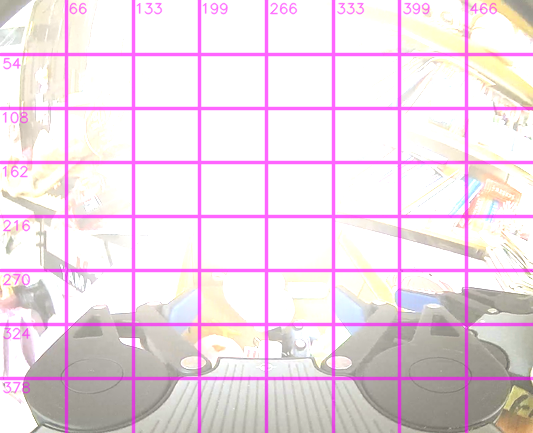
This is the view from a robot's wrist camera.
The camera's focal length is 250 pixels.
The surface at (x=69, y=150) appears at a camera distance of 647 mm.
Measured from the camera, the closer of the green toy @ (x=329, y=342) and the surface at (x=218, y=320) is the green toy @ (x=329, y=342).
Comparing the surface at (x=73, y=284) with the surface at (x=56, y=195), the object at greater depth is the surface at (x=73, y=284).
